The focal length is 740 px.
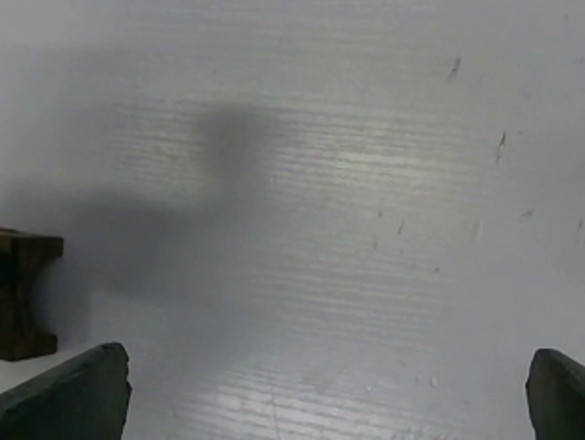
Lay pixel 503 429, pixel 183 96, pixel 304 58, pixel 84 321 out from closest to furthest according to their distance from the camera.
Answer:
1. pixel 503 429
2. pixel 304 58
3. pixel 183 96
4. pixel 84 321

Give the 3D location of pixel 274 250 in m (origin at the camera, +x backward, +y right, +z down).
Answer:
(-0.324, -0.007, 0.014)

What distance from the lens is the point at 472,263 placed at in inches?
11.28

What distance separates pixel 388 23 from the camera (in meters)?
0.304

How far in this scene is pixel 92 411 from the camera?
13.2cm

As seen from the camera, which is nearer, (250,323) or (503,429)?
(503,429)

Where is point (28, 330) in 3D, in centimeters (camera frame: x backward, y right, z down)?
(-36.1, -12.7, 5.4)

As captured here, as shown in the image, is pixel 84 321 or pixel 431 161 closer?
pixel 431 161

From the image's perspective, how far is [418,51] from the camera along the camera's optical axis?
0.298 meters

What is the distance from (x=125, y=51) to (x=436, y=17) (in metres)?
0.150

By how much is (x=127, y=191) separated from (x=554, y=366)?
266 mm

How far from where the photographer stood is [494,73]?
0.285 meters

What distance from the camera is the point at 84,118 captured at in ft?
1.213

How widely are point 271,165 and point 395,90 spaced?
64mm

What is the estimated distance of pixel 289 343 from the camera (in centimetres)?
32.0

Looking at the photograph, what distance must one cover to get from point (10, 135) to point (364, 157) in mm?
193

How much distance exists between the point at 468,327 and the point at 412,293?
1.04 inches

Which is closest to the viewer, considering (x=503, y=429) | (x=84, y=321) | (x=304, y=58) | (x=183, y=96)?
(x=503, y=429)

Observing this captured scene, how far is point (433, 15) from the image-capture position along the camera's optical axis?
0.296 meters

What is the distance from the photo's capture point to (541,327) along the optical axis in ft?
0.901

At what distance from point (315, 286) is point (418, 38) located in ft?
0.364

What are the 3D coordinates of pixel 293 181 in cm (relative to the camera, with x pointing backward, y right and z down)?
(-32.1, 0.1, -1.6)
